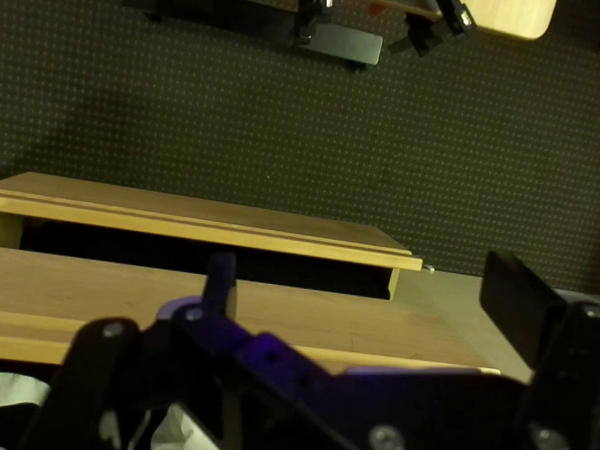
<question>Depth to pixel (543, 97), please.</question>
<answer>About 1441 millimetres</answer>
<question>Next, the distance between pixel (25, 344) and pixel (49, 315).</question>
<answer>About 46 millimetres</answer>
<question>I want to know how far pixel (367, 167) is from the camera.</question>
<answer>About 1393 millimetres</answer>
<question>distance camera pixel (49, 315)</question>
<answer>About 389 millimetres</answer>
<question>At what distance from the camera does pixel (468, 348) appear?</question>
<answer>About 528 millimetres</answer>
<question>From the camera's point of view, which is nearer: pixel (251, 120) or pixel (25, 344)?</question>
<answer>Pixel (25, 344)</answer>
